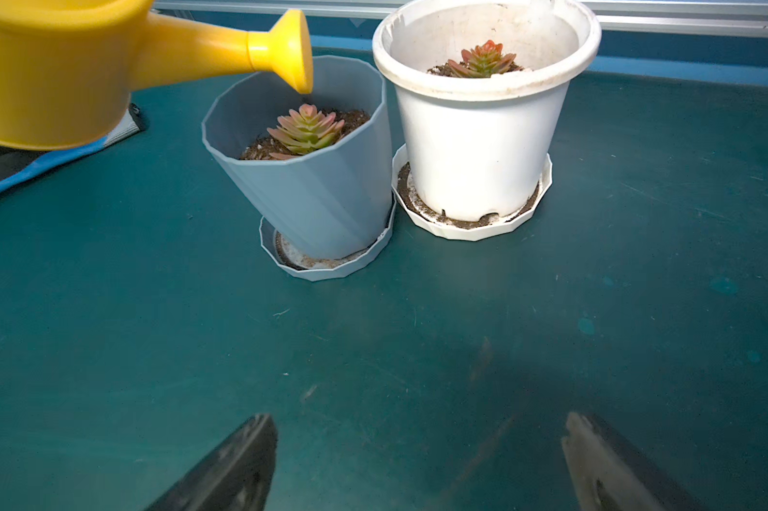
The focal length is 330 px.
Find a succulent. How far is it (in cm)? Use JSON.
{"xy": [307, 130], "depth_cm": 27.5}
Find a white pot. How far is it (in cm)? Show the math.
Location: (482, 145)
Endpoints: (372, 45), (555, 128)
Size in the image = √((555 − 372)² + (128 − 45)²) = 201 px
Actual size ≈ 16.0 cm
Depth = focal length × actual size ÷ size in the image = 330 × 16.0 ÷ 201 = 26.3 cm
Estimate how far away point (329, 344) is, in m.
0.279
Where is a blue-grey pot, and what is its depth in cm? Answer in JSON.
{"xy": [312, 195], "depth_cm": 23.7}
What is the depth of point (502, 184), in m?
0.290
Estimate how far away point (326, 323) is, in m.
0.291
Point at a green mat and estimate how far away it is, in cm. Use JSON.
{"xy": [654, 331], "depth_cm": 26.2}
